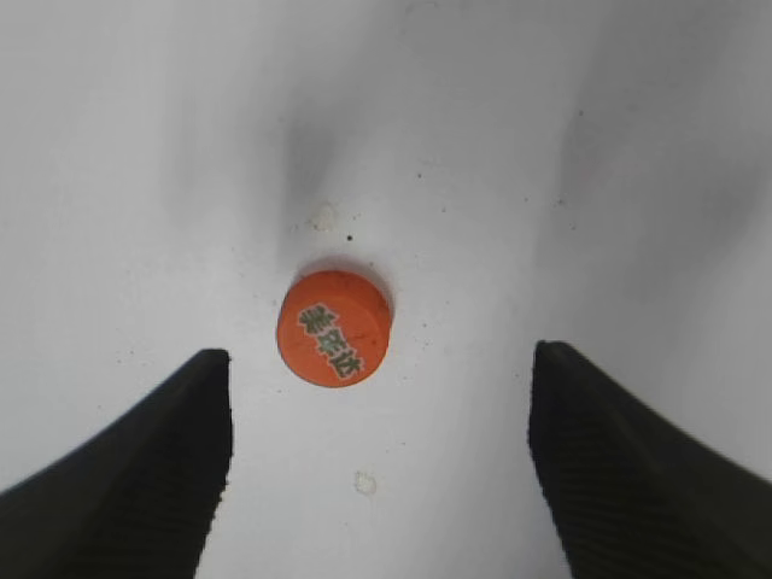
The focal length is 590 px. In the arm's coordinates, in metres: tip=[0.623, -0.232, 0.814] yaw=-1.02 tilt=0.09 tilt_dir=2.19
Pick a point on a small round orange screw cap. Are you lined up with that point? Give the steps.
Small round orange screw cap: pixel (333, 328)
Spot straight below the gripper: (389, 334)
Gap right in the picture: about -0.014 m
Gap up in the picture: about 0.002 m
Picture right, in the arm's axes = (cos(yaw), sin(yaw)) = (cos(-1.02), sin(-1.02)) = (0.523, -0.852)
Picture up, in the arm's axes = (-sin(yaw), cos(yaw)) = (0.852, 0.523)
Move = gap right * picture right + gap up * picture up = -0.014 * (0.523, -0.852) + 0.002 * (0.852, 0.523) = (-0.006, 0.013) m
New position = tip + move = (0.623, -0.232) + (-0.006, 0.013) = (0.617, -0.219) m
Distance to move = sqrt((-0.006)^2 + 0.013^2) = 0.014 m
Lined up (within 0.02 m)? 0.014 < 0.02, so yes
